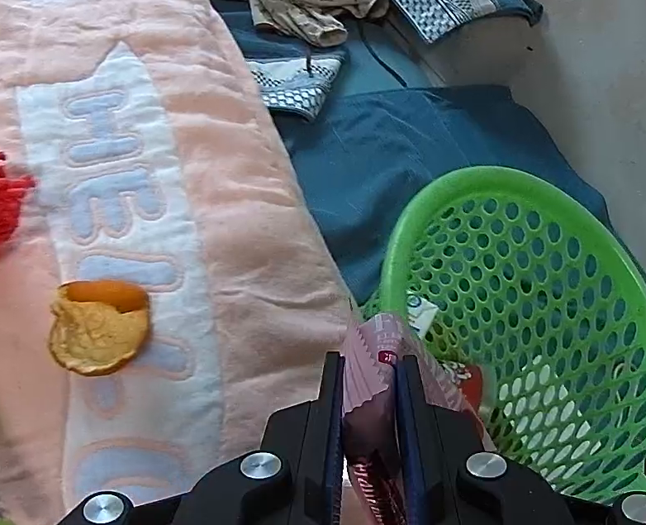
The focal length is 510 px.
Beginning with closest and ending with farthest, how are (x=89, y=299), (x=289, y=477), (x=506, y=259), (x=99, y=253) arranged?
(x=289, y=477)
(x=89, y=299)
(x=99, y=253)
(x=506, y=259)

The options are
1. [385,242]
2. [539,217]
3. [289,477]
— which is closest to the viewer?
[289,477]

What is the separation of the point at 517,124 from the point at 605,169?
0.201m

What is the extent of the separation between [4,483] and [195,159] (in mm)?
209

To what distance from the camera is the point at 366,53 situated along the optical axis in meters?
0.922

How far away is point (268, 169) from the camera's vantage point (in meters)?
0.311

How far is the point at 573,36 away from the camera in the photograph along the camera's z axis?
0.849 meters

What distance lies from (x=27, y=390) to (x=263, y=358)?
118 millimetres

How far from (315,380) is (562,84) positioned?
3.022 feet

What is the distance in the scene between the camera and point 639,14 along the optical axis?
28.11 inches

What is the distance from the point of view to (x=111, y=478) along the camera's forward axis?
198 mm

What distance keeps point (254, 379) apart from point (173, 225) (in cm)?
9.5

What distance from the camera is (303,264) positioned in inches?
11.08

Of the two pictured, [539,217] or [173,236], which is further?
[539,217]

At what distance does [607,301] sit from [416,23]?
2.274 ft

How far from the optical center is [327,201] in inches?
27.60

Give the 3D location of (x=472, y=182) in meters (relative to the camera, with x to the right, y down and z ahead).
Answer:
(0.103, -0.055, 0.338)

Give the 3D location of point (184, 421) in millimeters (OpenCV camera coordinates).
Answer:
(-65, 73, 222)

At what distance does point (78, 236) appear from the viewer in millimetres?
251

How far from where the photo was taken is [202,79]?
1.073 ft

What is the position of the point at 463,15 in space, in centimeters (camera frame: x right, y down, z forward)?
(24.8, -44.8, 82.1)

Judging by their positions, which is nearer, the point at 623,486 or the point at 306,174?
the point at 623,486

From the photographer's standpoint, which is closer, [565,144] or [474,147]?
[474,147]
